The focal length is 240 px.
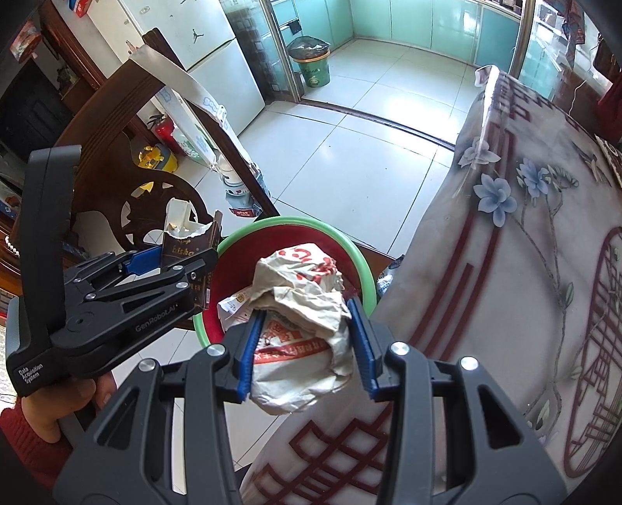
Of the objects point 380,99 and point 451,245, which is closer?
point 451,245

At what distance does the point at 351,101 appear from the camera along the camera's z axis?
4.483 feet

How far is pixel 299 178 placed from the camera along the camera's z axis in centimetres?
119.4

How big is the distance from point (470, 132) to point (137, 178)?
19.64 inches

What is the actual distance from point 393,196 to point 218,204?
918 mm

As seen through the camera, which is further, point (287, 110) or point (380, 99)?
point (287, 110)

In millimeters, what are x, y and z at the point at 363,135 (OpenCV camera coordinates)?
(300, -607, 1224)

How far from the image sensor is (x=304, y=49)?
1249mm

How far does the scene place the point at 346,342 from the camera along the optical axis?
9.6 cm

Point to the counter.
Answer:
(525, 272)

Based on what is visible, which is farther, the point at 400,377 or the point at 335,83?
the point at 335,83

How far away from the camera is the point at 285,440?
6.56 inches

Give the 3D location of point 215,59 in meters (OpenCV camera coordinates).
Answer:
(-0.527, -1.026, 0.959)

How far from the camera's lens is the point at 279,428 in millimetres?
181

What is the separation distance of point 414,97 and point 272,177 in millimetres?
1108

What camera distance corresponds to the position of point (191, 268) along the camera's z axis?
14.9 cm

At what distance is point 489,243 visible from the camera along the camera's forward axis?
0.184 metres

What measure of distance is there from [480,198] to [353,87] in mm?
1637
